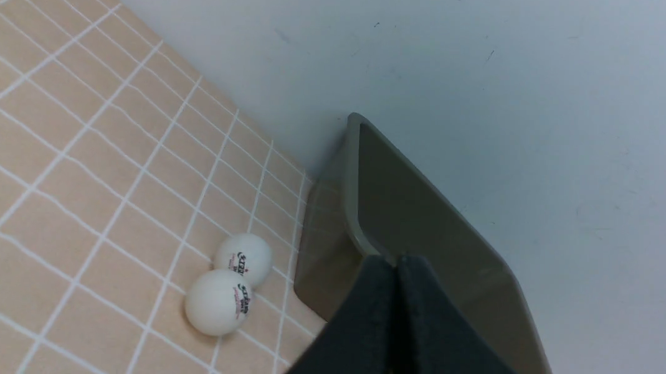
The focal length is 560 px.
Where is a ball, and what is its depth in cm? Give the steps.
Pixel: (220, 292)
Edge pixels: (194, 283), (242, 321)
Span in pixels = sqrt((242 - 194)^2 + (321 - 283)^2) = 61 px
True span: about 3.7 cm
Depth = focal length * true span / span in pixels = 560 * 3.7 / 61 = 34.0 cm
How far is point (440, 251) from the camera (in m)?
0.658
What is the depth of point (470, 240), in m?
0.656
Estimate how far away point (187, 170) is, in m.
0.443
